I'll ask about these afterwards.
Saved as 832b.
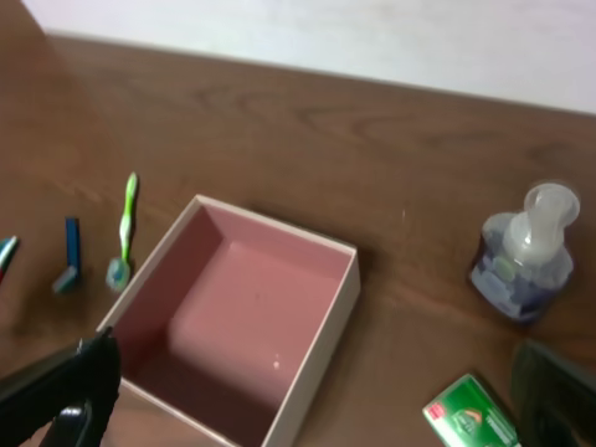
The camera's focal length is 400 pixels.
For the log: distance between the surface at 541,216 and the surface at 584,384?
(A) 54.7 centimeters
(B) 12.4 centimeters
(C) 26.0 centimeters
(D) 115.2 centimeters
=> C
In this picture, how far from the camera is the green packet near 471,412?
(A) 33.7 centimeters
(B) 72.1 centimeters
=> A
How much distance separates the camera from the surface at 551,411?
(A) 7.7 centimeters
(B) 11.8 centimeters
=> A
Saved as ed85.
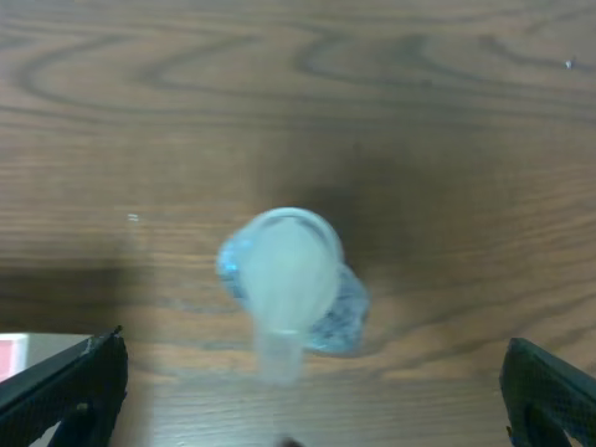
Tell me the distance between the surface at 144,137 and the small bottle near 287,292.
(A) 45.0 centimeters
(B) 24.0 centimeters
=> B
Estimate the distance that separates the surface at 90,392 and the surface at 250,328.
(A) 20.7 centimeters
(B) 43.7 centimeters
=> A
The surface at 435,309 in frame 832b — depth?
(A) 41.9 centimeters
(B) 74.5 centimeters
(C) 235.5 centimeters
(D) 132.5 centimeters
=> A
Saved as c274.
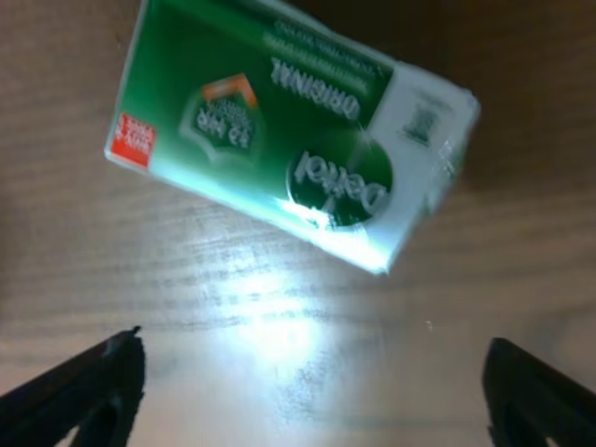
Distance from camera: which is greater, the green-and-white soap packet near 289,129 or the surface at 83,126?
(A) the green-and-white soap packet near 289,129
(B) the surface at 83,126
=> B
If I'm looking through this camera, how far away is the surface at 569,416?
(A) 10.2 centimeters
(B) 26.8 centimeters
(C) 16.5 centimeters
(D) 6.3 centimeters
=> D
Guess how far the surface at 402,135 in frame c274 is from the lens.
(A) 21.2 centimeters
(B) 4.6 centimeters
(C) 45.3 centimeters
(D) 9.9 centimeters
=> D
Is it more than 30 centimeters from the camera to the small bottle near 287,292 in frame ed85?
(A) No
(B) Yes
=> A
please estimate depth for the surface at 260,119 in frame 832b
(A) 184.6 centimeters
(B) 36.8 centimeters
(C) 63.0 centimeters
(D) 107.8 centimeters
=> C
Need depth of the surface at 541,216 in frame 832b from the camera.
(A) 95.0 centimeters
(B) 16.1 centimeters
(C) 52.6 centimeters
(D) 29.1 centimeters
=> D
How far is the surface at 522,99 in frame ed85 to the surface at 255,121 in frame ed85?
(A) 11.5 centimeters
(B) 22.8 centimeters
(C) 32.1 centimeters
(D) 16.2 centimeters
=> B
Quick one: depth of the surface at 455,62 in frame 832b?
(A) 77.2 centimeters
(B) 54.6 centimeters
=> B
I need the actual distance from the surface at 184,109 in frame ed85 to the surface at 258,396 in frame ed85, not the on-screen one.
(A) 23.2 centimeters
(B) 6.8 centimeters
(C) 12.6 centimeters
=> A
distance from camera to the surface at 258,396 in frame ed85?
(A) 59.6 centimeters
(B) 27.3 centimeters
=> B
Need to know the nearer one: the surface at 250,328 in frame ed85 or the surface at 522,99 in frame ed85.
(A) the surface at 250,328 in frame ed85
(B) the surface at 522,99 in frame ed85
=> A
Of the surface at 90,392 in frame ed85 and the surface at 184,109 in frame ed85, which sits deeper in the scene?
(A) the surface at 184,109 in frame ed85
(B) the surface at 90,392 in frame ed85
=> A
